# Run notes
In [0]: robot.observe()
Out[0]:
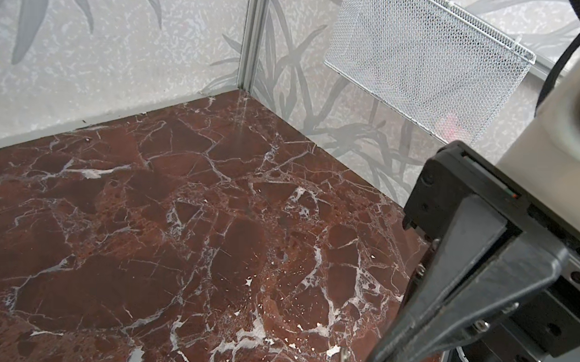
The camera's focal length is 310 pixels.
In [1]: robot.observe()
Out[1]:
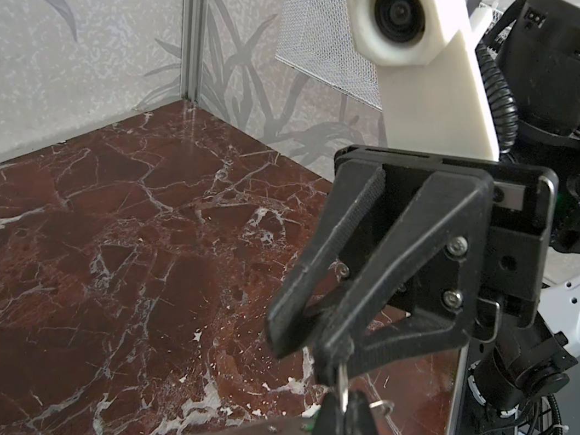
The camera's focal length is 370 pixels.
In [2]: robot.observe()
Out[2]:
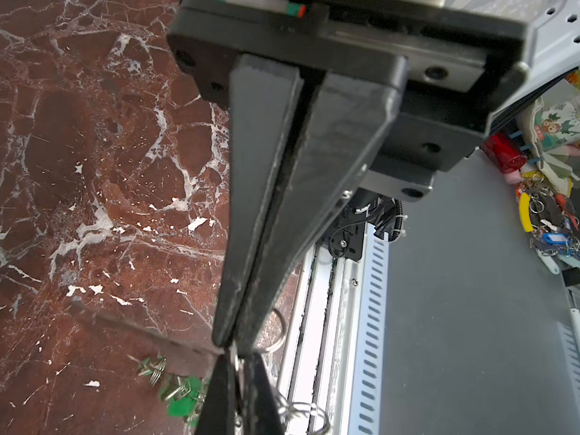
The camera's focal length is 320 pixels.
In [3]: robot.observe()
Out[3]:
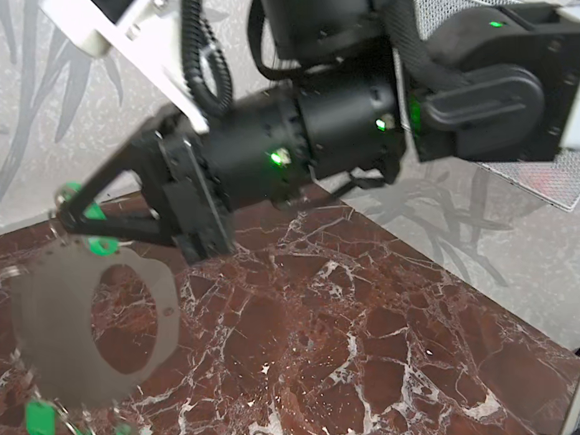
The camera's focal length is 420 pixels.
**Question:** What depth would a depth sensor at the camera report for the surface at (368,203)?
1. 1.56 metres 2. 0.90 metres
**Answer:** 2

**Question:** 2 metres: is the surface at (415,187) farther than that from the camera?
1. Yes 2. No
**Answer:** 2

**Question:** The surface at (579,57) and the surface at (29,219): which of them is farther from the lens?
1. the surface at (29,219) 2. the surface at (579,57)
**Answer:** 1

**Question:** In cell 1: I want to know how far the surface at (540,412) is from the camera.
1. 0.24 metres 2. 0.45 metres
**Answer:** 2

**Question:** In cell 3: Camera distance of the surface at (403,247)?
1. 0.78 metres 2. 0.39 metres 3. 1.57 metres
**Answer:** 1

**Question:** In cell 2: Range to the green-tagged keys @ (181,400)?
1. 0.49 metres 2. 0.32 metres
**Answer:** 2

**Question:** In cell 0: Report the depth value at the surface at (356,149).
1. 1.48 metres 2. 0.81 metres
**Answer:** 2

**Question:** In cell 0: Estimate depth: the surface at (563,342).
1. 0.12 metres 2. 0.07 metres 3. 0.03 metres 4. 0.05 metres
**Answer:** 1

